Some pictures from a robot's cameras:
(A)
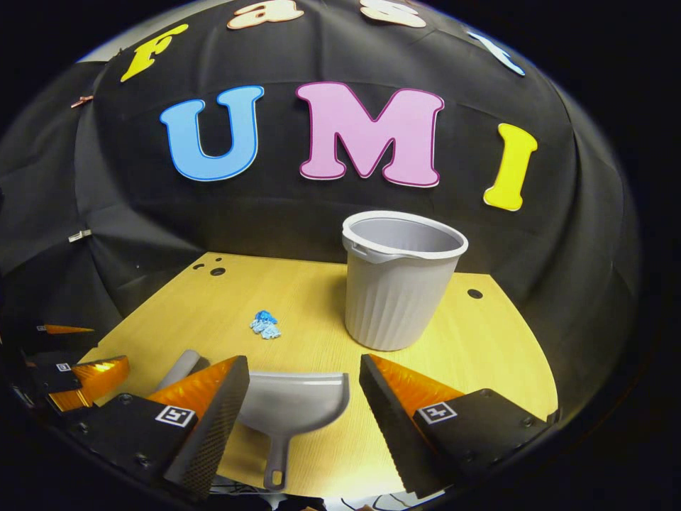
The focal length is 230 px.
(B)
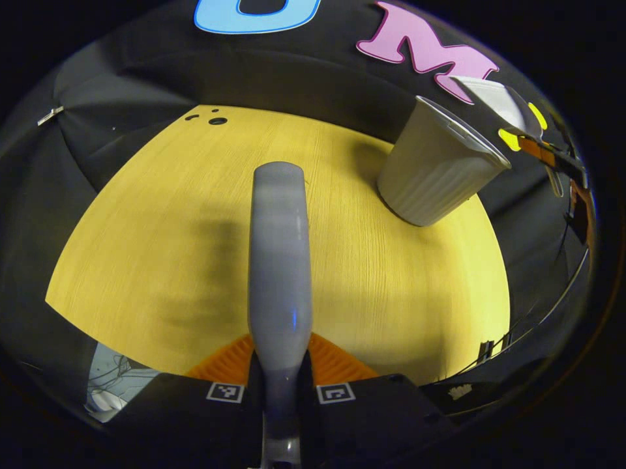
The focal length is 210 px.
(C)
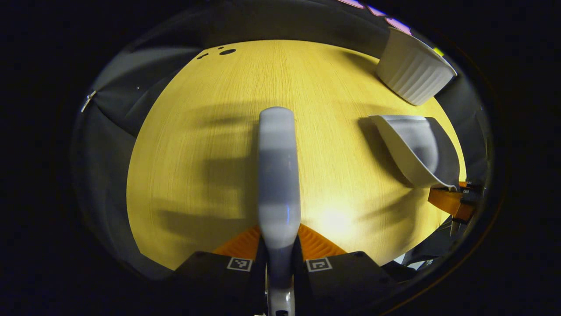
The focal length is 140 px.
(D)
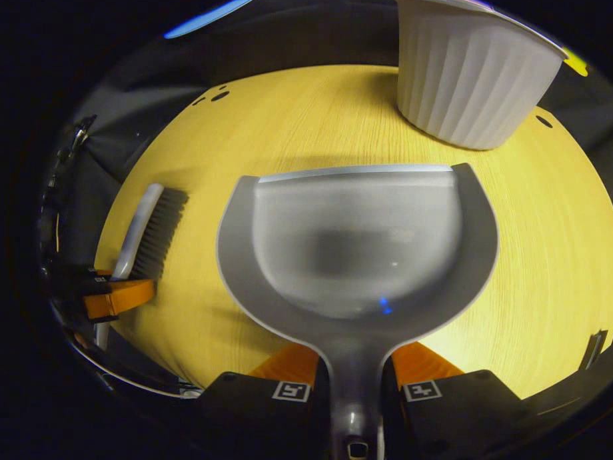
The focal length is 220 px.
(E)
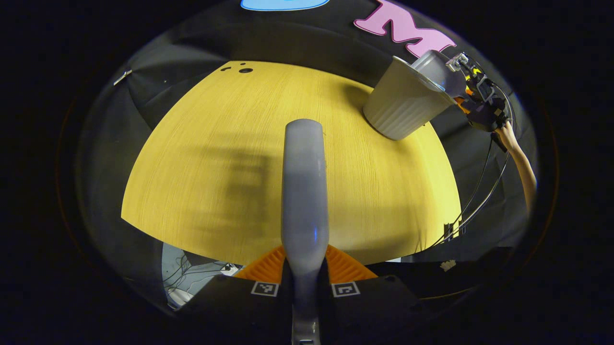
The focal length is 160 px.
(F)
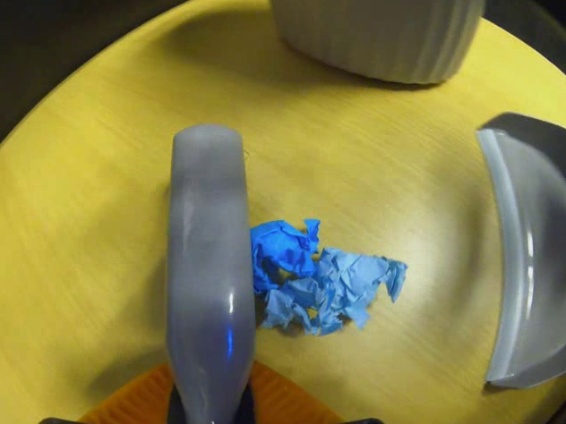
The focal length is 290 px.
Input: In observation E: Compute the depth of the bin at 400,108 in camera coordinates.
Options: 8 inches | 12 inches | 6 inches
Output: 12 inches
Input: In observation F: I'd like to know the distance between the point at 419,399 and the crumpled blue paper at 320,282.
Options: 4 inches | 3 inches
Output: 4 inches
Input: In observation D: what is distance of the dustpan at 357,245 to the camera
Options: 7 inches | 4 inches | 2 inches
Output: 7 inches
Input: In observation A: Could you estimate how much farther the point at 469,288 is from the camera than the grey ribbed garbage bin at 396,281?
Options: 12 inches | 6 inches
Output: 12 inches
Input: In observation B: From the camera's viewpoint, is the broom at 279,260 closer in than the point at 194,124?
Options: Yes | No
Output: Yes
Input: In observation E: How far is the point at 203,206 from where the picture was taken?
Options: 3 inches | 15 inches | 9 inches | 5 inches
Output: 9 inches
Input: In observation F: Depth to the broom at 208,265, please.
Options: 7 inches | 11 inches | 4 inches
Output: 4 inches
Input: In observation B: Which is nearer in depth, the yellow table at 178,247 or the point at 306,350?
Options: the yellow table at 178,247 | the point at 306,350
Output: the point at 306,350
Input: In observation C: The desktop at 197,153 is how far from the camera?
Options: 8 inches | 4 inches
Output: 8 inches
